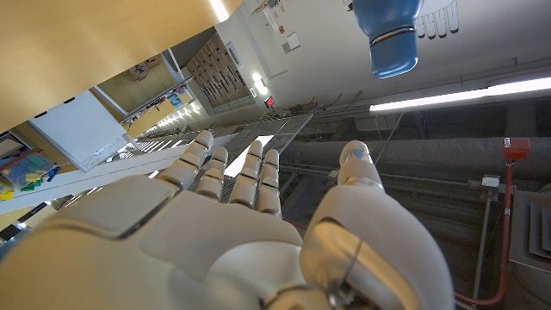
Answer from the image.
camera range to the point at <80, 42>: 24.4in.
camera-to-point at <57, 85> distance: 31.0in.
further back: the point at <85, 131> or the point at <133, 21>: The point at <85, 131>.
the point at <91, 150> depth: 171.5in.
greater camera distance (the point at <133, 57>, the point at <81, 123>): The point at <81, 123>.
